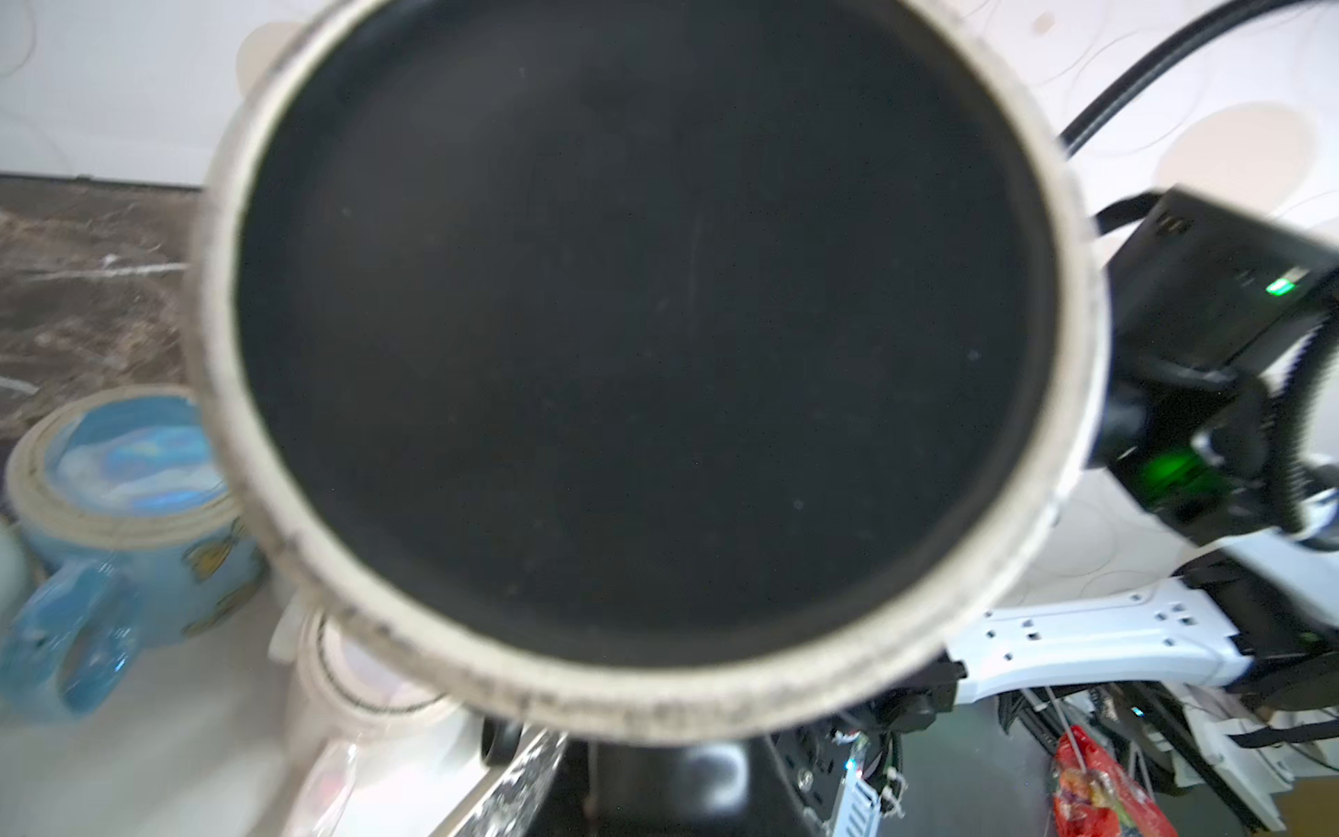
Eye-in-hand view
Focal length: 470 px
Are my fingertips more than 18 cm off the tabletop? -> yep
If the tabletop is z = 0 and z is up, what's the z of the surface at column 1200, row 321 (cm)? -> 39.2
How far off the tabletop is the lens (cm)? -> 36.8
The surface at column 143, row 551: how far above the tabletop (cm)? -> 10.4
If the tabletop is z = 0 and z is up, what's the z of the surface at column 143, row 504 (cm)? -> 11.4
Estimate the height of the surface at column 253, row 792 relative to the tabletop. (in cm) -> 0.0
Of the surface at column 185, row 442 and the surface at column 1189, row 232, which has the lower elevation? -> surface at column 185, row 442
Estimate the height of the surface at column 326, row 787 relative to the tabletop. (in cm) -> 9.7
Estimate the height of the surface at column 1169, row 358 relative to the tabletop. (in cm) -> 37.8
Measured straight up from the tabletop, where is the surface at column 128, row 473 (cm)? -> 11.3
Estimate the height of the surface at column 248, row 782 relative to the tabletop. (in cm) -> 0.0
